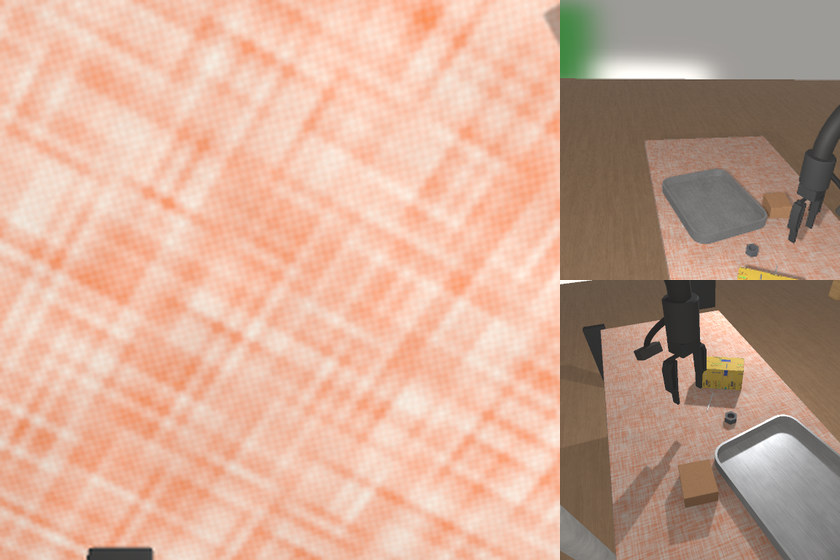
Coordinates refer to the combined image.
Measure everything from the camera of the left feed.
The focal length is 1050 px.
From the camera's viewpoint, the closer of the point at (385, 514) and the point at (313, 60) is the point at (313, 60).
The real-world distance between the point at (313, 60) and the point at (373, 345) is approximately 5.7 centimetres.
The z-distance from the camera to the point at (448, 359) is 21.5 centimetres.
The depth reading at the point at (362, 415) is 21.7 centimetres.
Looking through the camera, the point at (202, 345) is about 20.8 centimetres away.
